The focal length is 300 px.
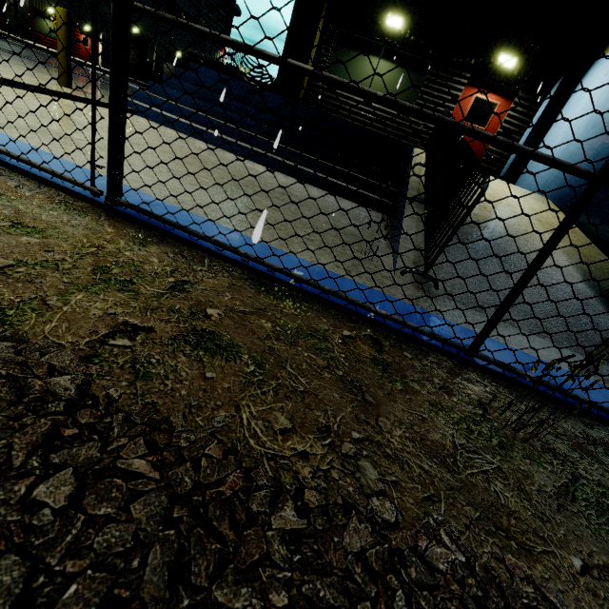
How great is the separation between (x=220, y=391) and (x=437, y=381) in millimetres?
1112

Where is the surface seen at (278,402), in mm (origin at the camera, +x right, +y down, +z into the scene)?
(-94, 354, 1095)

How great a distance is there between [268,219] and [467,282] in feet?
6.81

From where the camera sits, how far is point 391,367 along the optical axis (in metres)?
1.54

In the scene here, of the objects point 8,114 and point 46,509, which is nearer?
point 46,509

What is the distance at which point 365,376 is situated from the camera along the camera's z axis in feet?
4.61

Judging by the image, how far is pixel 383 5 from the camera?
29.3ft

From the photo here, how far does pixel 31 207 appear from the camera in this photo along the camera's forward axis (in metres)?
1.71

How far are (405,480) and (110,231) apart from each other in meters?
1.94

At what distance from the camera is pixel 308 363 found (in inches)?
52.9

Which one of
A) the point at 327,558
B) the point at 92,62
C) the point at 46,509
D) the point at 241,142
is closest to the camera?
the point at 46,509

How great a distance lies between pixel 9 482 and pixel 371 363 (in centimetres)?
129

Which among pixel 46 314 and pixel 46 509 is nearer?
pixel 46 509

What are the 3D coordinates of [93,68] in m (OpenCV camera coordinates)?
(-1.16, -1.30, 1.67)

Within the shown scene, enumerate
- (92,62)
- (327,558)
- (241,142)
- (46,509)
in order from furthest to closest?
(241,142) > (92,62) > (327,558) > (46,509)

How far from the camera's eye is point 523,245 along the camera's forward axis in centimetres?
437

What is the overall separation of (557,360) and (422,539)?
1.01m

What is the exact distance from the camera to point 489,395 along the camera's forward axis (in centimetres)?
163

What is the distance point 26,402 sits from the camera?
31.1 inches

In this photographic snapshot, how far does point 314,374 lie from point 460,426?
673mm

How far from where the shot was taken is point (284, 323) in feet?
5.12

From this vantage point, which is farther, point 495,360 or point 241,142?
point 241,142

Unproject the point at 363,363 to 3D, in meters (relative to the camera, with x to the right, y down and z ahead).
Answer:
(0.29, 0.29, 1.49)
